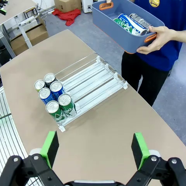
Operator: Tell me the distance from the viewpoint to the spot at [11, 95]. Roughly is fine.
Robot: 71 cm
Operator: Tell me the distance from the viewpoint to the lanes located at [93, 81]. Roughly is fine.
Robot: 71 cm
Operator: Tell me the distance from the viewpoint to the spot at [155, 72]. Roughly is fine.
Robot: 78 cm
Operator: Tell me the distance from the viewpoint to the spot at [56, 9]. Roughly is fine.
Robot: 284 cm
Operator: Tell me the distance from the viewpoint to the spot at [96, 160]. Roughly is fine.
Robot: 52 cm
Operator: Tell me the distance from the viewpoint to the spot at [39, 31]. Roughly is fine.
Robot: 191 cm
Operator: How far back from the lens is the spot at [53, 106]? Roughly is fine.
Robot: 50 cm
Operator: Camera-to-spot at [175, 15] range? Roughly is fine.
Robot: 44 cm
